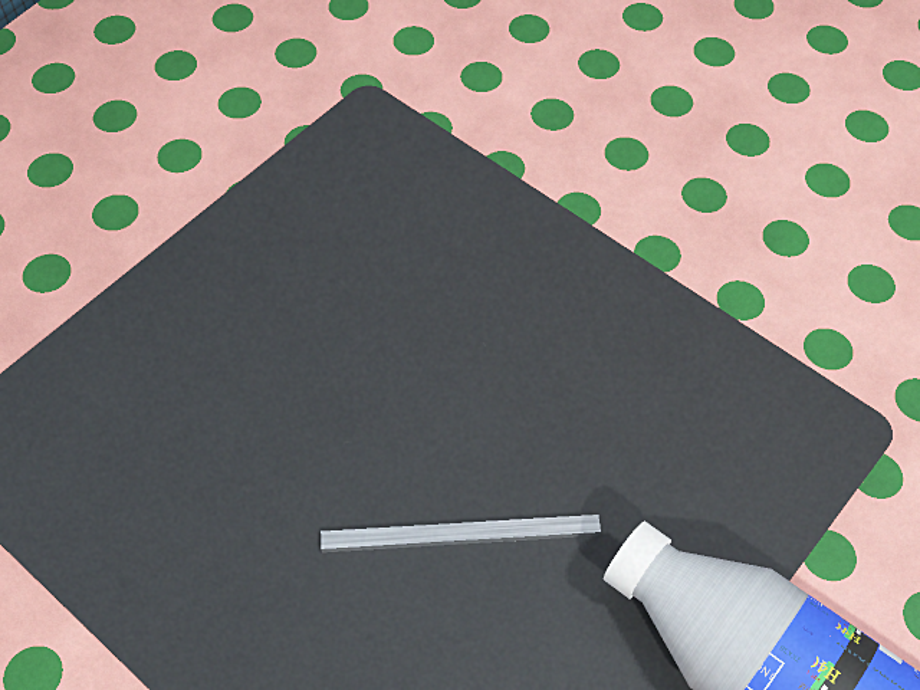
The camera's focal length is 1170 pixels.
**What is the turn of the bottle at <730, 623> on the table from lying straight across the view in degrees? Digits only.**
39

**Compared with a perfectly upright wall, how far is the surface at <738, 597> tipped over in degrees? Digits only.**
65

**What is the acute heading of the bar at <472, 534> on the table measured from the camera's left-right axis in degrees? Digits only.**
4

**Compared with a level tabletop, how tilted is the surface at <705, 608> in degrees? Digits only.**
33

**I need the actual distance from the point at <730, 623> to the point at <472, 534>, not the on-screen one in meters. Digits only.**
0.124

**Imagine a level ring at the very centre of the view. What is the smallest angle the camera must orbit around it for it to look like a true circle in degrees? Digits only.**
32

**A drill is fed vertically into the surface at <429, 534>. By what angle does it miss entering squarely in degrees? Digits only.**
1

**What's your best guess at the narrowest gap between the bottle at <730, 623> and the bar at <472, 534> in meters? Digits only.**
0.020

